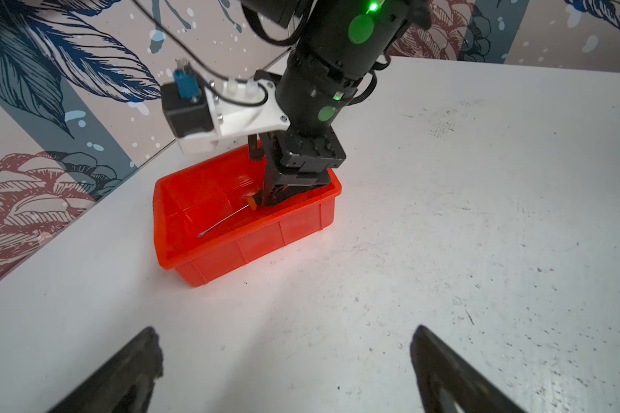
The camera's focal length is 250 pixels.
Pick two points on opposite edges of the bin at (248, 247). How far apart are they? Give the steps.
True span ≈ 13.8 cm
Opposite edges: (218, 156), (264, 255)
Apparent span = √((264 - 218)² + (255 - 156)²) = 109 px
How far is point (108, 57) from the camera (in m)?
0.407
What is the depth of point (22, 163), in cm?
35.5
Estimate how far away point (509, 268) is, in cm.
24.2
